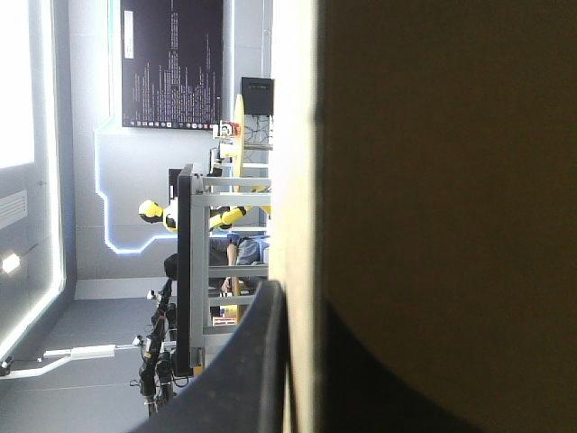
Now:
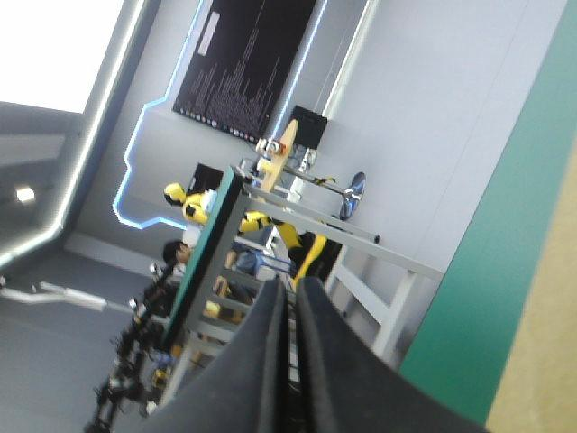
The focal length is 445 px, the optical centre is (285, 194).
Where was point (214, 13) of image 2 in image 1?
[126, 12]
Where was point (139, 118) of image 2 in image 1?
[94, 145]
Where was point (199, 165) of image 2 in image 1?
[171, 171]
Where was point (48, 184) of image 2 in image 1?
[30, 243]
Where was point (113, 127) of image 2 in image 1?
[72, 165]
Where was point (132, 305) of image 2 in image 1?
[136, 342]
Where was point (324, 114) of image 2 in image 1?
[271, 76]
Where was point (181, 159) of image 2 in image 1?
[151, 170]
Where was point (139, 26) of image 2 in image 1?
[56, 55]
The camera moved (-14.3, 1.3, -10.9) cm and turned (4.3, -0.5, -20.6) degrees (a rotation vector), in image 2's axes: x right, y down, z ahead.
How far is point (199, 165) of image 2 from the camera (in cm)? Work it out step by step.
In image 1: (171, 171)
Lens distortion: small
Without the rotation = (171, 171) rotated by (-4.3, 0.5, 20.6) degrees = (185, 166)
Disparity in x = 185 - 199 = -14 px
Pixels from centre = 185 - 285 = -100 px
Depth = (focal length × move right - pixels from centre × move ahead) / disparity = (445 × (-14.3) - (-100) × (-10.9)) / (-14) = (-6363.5 - 1090) / (-14) = -7453.5 / (-14) = 532.4 cm
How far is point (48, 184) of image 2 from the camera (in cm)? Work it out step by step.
In image 1: (30, 243)
Lens distortion: small
Without the rotation = (30, 243) rotated by (-4.3, 0.5, 20.6) degrees = (27, 184)
Disparity in x = 27 - 48 = -21 px
Pixels from centre = 27 - 285 = -258 px
Depth = (focal length × move right - pixels from centre × move ahead) / disparity = (445 × (-14.3) - (-258) × (-10.9)) / (-21) = (-6363.5 - 2812.2) / (-21) = -9175.7 / (-21) = 436.9 cm
